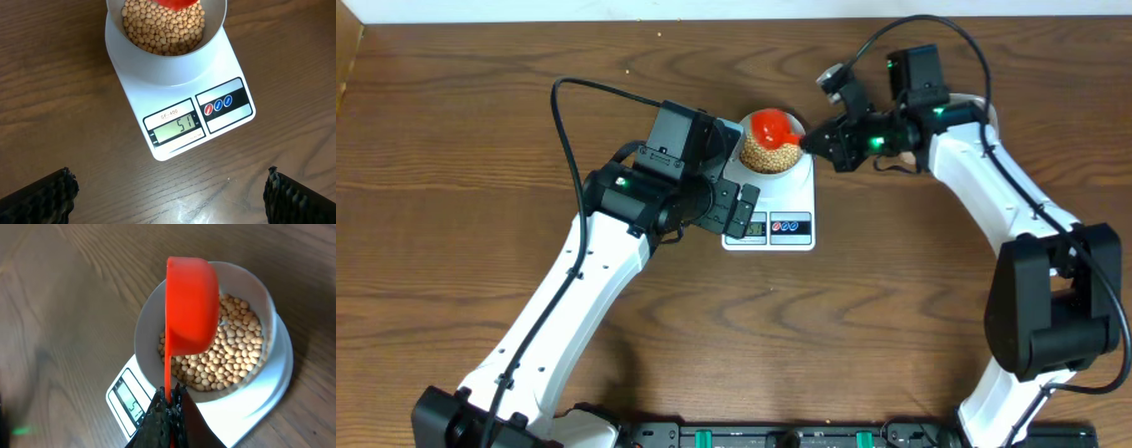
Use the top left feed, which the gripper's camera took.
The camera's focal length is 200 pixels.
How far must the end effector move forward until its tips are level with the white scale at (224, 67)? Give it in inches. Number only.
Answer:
8
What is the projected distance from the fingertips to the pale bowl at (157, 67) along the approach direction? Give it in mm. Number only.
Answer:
146
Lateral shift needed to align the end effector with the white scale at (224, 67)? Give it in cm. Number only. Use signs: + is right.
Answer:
7
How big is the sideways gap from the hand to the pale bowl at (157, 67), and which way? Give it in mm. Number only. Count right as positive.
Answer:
-15
